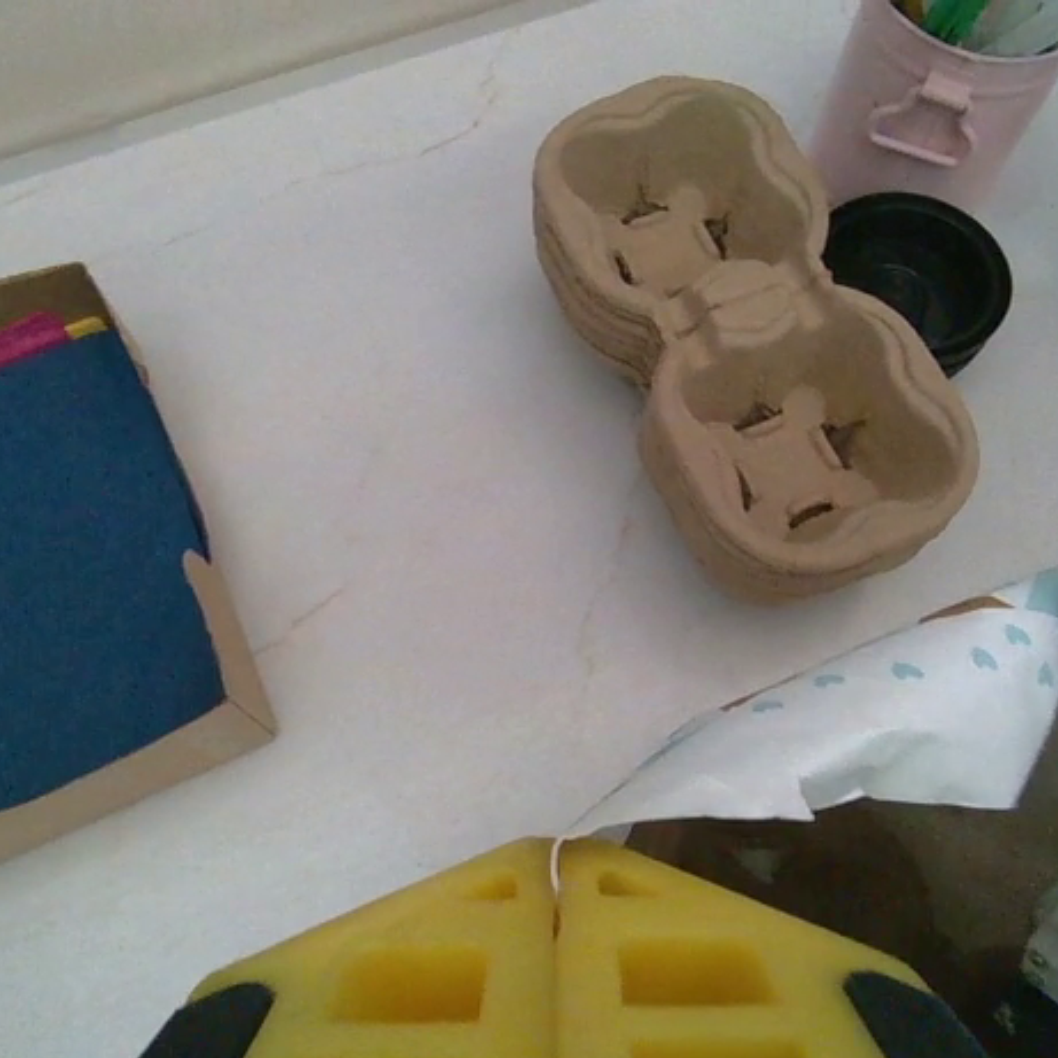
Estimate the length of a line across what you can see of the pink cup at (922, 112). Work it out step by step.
True span ~ 8.4 cm
Endpoints: (828, 95), (1022, 132)
Span in the image = sqrt((1022 - 828)**2 + (132 - 95)**2) = 197 px
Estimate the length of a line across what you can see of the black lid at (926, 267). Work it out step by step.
True span ~ 8.7 cm
Endpoints: (848, 202), (997, 327)
Span in the image = sqrt((997 - 848)**2 + (327 - 202)**2) = 194 px
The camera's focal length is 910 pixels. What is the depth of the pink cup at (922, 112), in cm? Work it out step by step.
Distance from the camera = focal length * true span / span in the image = 910 * 8.4 / 197 = 38.8 cm
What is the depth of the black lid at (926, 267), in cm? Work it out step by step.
Distance from the camera = focal length * true span / span in the image = 910 * 8.7 / 194 = 40.8 cm
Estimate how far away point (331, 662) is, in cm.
36.5
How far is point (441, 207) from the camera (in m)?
0.46
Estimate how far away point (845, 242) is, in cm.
40.9
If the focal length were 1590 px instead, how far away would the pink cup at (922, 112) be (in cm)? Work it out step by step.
Distance from the camera = focal length * true span / span in the image = 1590 * 8.4 / 197 = 67.8 cm
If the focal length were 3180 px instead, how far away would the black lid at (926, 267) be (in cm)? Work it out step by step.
Distance from the camera = focal length * true span / span in the image = 3180 * 8.7 / 194 = 142.6 cm
